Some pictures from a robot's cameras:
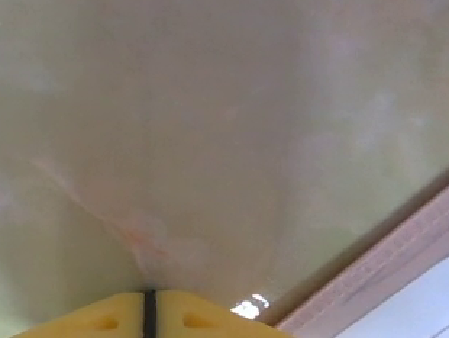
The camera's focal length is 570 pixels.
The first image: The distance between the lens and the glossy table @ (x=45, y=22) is 6.8 centimetres.
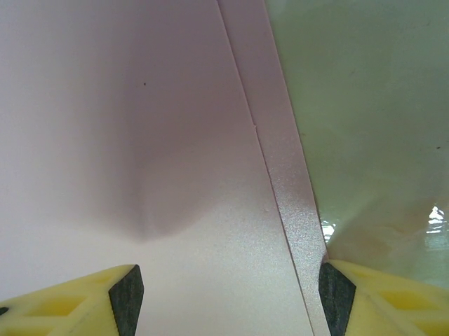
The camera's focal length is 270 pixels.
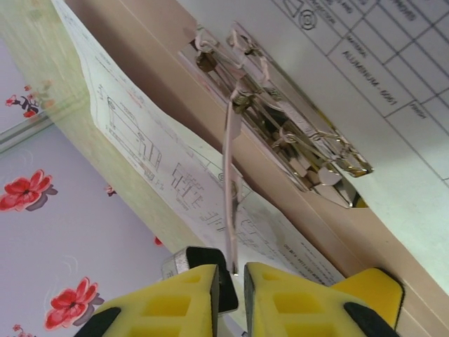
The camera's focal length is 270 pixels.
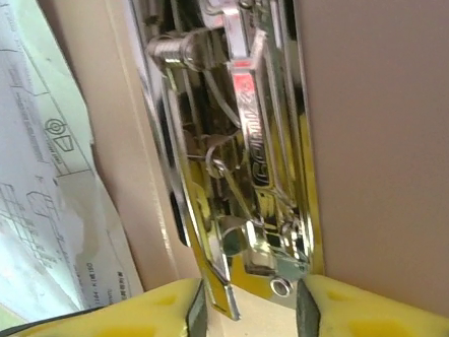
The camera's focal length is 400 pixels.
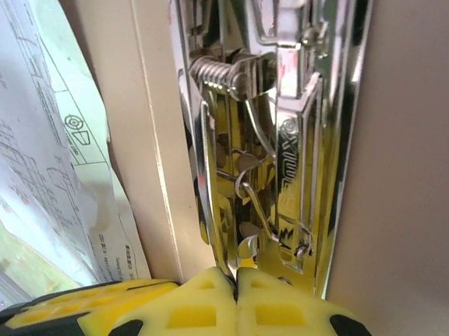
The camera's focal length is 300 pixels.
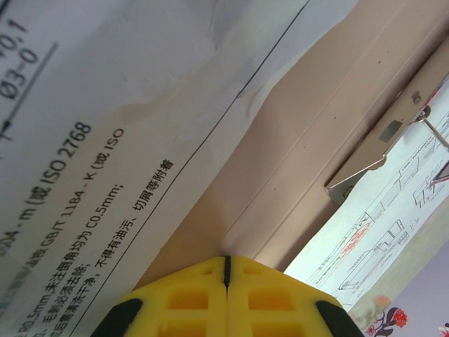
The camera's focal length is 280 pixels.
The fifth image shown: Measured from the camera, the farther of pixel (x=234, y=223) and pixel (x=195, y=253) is pixel (x=195, y=253).
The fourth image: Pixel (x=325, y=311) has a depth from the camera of 7.3 centimetres.
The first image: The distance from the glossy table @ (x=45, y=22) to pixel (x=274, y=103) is 3.2 centimetres.
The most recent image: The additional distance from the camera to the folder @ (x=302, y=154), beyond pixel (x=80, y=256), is 3.1 centimetres.
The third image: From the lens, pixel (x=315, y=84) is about 9.0 centimetres away.
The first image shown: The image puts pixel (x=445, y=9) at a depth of 7.5 centimetres.
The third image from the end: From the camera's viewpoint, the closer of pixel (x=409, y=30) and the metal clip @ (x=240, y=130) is pixel (x=409, y=30).
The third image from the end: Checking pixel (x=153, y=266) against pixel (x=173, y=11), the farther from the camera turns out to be pixel (x=153, y=266).
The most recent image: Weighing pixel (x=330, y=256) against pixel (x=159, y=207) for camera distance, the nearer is pixel (x=159, y=207).
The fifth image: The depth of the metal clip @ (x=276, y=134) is 6.4 centimetres.
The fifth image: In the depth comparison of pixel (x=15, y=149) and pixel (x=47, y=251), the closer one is pixel (x=15, y=149).
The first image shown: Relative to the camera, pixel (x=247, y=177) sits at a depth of 8.4 centimetres.
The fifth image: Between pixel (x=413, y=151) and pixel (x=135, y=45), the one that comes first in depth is pixel (x=413, y=151).
